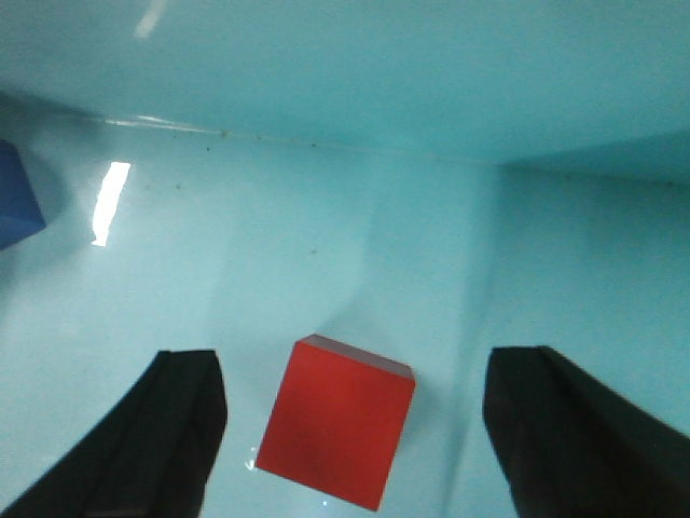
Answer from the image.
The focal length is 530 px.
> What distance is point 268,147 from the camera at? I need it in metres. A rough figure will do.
About 0.20 m from the camera.
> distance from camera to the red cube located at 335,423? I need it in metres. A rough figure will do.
The camera is 0.15 m from the red cube located at 335,423.
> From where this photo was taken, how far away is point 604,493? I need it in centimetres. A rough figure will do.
It's about 7 cm away.
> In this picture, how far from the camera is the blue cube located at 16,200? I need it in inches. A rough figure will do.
It's 7 in away.
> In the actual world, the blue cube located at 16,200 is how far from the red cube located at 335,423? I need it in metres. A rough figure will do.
approx 0.14 m
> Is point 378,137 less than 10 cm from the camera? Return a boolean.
False
